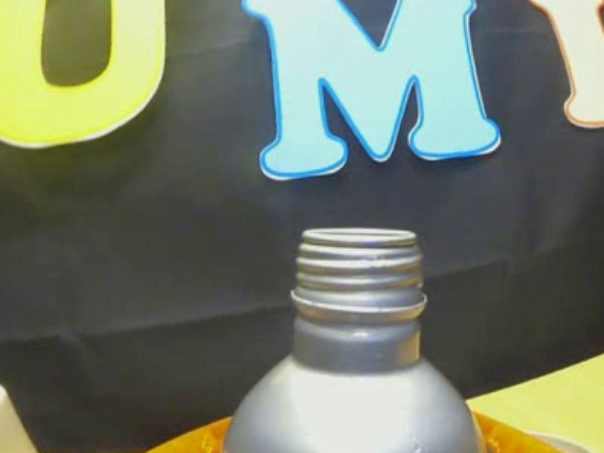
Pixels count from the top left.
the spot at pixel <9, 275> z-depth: 540 mm
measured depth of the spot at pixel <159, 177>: 563 mm
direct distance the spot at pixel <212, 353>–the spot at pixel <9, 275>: 277 mm
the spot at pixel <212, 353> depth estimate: 583 mm
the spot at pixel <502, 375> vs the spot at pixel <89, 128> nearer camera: the spot at pixel <89, 128>
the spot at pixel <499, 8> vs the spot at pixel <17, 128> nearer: the spot at pixel <17, 128>
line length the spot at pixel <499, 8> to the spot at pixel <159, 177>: 555 mm
